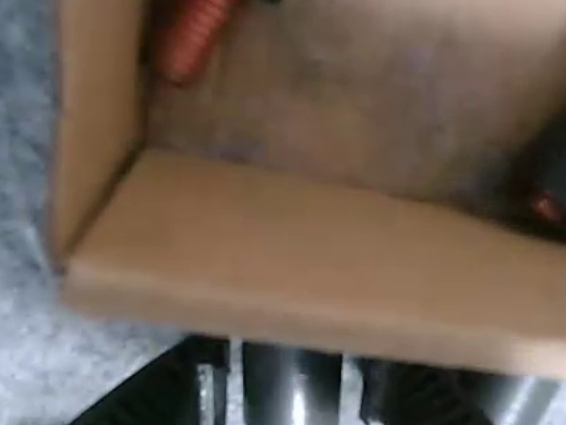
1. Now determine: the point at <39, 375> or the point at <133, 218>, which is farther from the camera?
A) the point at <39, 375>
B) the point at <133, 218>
A
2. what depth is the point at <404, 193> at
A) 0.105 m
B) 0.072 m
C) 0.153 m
A
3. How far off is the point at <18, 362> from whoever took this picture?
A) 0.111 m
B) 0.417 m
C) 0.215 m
A
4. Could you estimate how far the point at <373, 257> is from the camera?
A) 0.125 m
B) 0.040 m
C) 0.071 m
C
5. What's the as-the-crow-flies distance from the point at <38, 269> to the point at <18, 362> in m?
0.019 m
